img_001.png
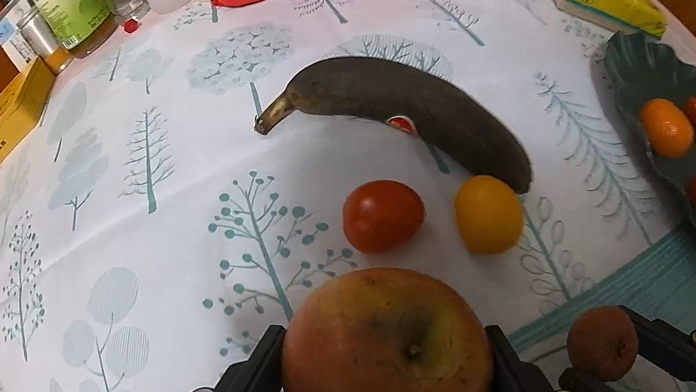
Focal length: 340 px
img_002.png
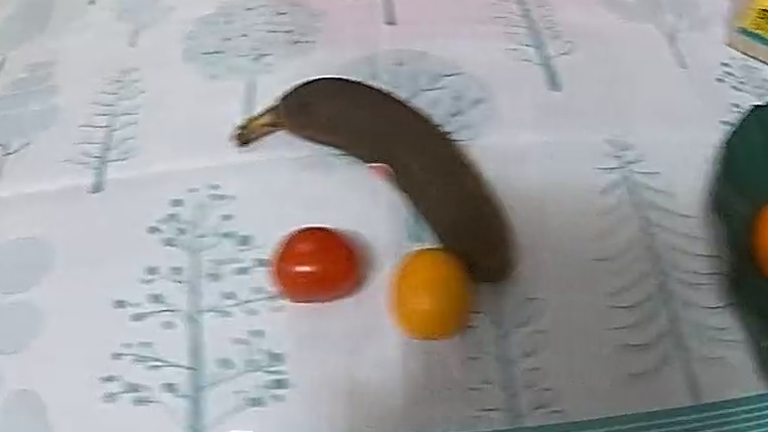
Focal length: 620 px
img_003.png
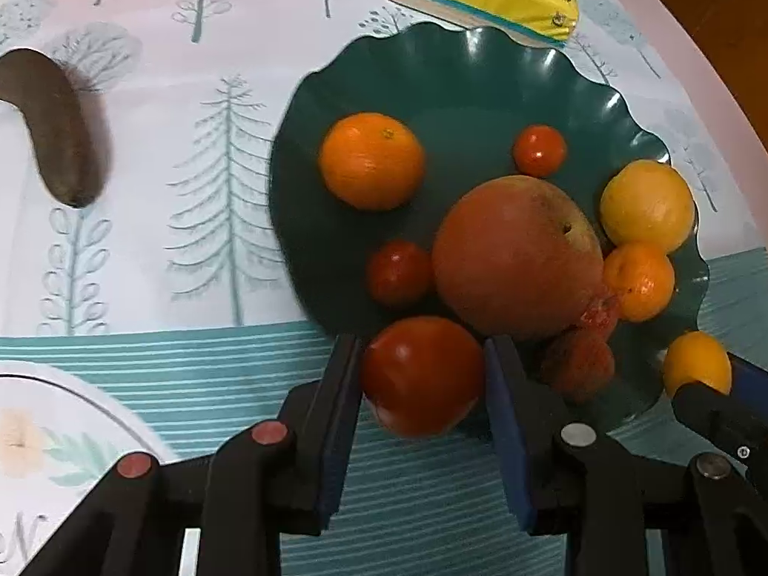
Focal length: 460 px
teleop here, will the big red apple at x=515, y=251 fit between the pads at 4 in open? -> yes
